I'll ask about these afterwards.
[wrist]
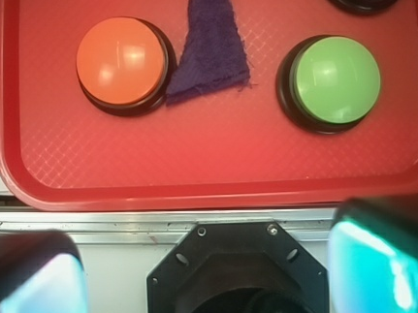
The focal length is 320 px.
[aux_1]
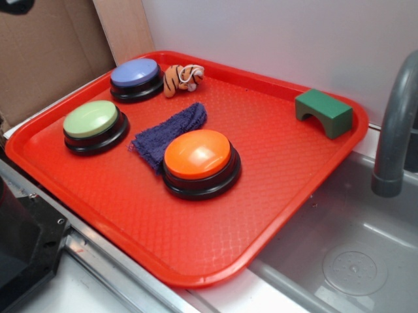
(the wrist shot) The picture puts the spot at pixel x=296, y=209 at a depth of 11.5 in.
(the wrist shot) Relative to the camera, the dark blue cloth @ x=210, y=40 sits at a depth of 10.9 in.
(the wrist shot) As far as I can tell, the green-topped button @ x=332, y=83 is 10.2 in from the camera.
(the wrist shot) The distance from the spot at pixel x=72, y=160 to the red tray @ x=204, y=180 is 4.9 in.
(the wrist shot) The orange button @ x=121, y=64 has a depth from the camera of 10.1 in.
